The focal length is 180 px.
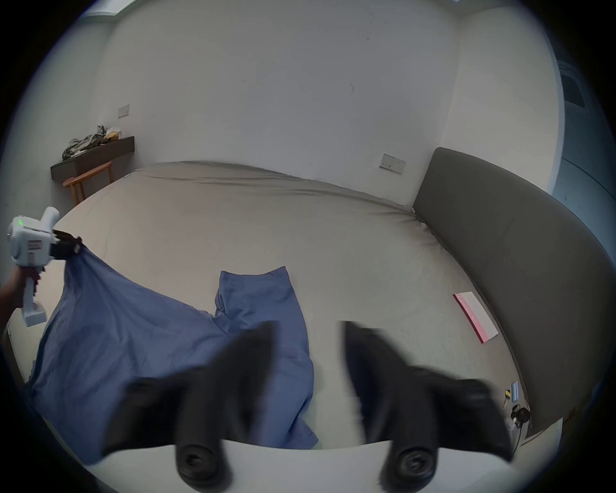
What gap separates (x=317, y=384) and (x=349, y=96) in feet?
4.132

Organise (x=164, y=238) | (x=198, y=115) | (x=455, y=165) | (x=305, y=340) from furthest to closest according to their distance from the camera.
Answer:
(x=198, y=115), (x=455, y=165), (x=164, y=238), (x=305, y=340)

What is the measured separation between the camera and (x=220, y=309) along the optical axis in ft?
0.990

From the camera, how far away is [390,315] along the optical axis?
1.281ft

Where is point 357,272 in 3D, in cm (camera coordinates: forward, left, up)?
(49.0, -13.7, -7.2)

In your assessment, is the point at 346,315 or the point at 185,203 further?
the point at 185,203

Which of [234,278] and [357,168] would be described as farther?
[357,168]

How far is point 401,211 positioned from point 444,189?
1.042 ft

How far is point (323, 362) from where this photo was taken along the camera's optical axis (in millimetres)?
278

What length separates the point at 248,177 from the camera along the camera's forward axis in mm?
920

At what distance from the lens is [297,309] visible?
33.8 cm

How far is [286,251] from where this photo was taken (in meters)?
0.498

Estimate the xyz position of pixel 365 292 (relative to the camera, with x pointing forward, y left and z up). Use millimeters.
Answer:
(437, -144, -115)

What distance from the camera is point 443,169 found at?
2.723ft

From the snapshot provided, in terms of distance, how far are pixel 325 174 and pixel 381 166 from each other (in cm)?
37.5

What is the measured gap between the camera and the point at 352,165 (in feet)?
3.476

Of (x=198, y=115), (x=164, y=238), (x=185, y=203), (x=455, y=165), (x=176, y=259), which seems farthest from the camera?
(x=198, y=115)

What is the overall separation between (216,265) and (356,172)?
1.013 m

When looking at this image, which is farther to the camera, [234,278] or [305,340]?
[234,278]

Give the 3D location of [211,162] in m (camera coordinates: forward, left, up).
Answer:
(1.039, 0.652, 0.571)

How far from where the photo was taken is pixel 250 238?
0.509 meters

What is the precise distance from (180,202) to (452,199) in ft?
4.250

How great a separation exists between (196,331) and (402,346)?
1.344 feet
